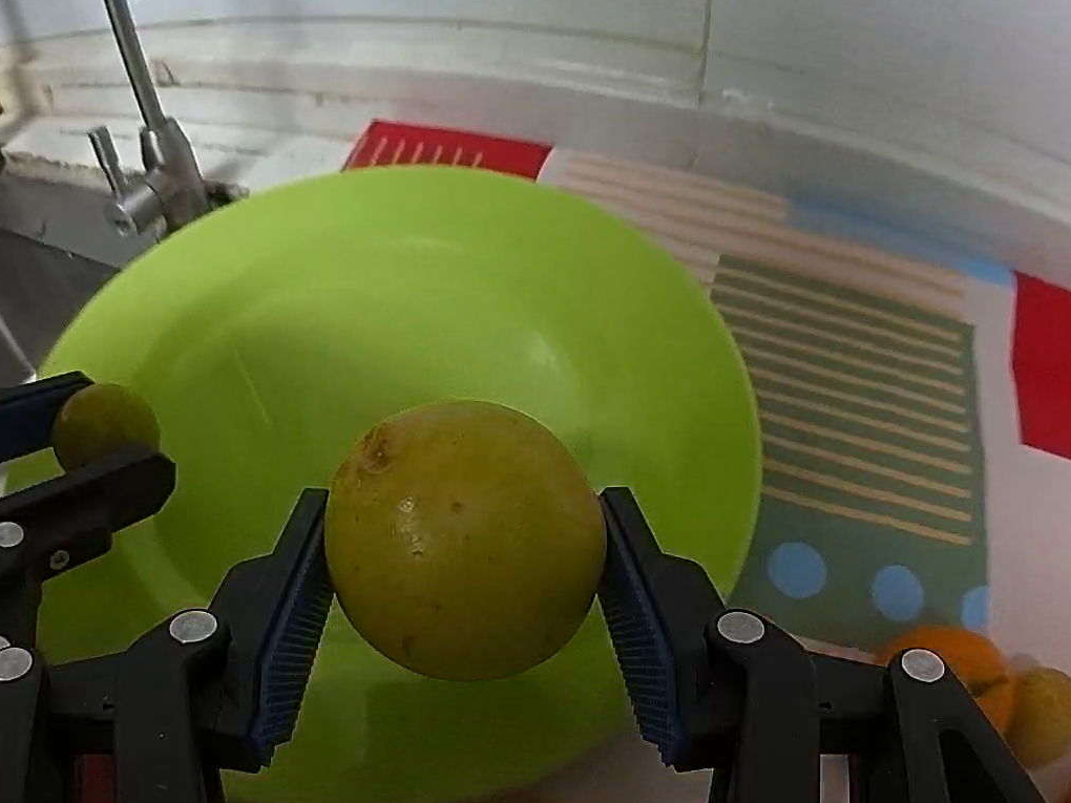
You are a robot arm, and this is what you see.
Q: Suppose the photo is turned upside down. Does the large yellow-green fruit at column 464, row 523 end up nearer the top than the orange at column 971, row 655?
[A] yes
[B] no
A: B
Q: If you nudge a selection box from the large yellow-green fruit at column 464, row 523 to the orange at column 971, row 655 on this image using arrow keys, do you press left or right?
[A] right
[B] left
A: A
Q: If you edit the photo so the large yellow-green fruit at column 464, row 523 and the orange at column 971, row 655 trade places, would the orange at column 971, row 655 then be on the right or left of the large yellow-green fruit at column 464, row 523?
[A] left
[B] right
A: A
